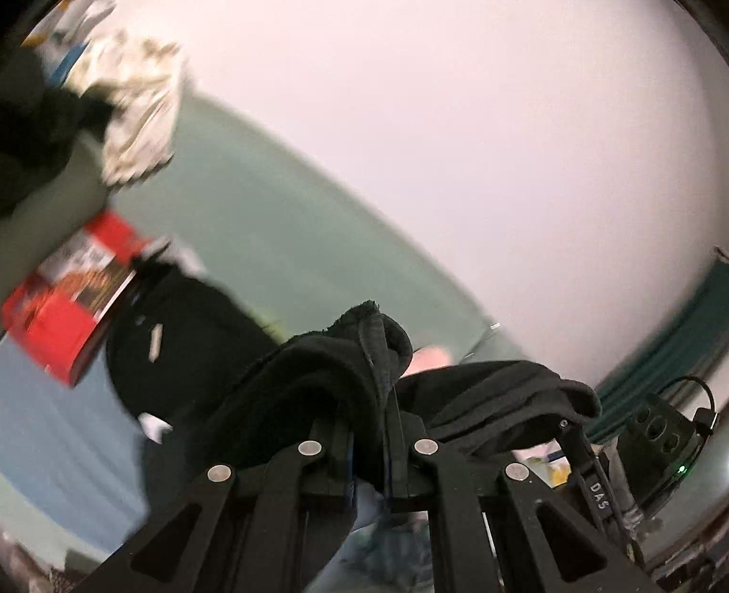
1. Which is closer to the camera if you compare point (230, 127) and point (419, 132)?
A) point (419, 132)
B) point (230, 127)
B) point (230, 127)
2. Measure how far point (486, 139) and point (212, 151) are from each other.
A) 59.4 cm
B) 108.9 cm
A) 59.4 cm
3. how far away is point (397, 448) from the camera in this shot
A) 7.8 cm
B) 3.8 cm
A) 7.8 cm
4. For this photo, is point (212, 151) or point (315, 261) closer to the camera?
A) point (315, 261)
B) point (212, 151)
B) point (212, 151)
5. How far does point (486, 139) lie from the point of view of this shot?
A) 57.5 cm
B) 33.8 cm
A) 57.5 cm
